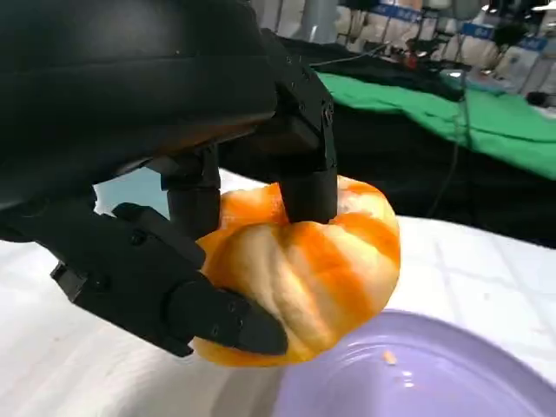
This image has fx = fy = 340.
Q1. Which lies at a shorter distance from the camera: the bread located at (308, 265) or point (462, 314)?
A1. bread located at (308, 265)

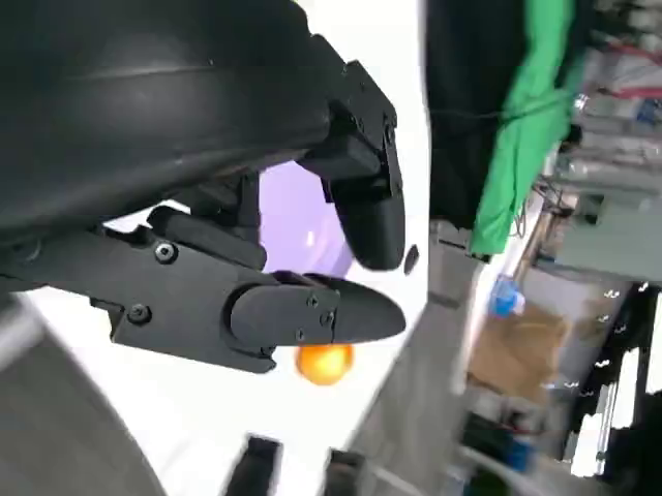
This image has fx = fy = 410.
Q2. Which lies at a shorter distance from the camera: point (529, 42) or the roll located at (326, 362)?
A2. roll located at (326, 362)

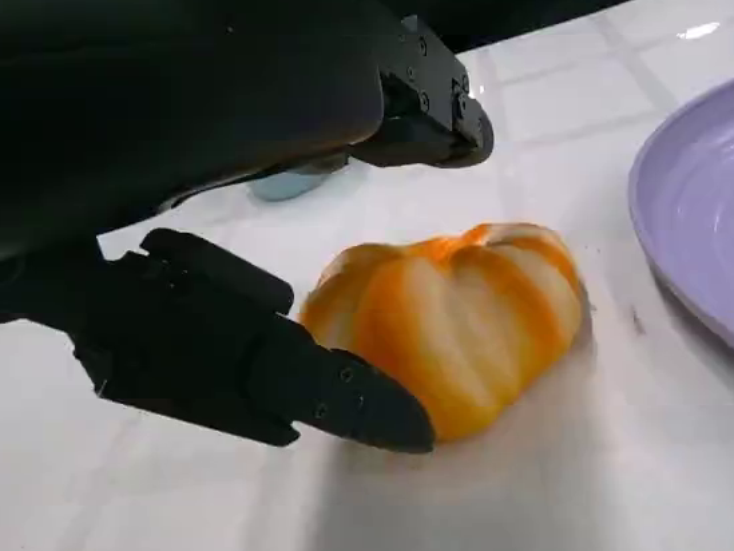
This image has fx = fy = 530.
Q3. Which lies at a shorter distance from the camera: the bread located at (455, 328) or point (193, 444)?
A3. bread located at (455, 328)

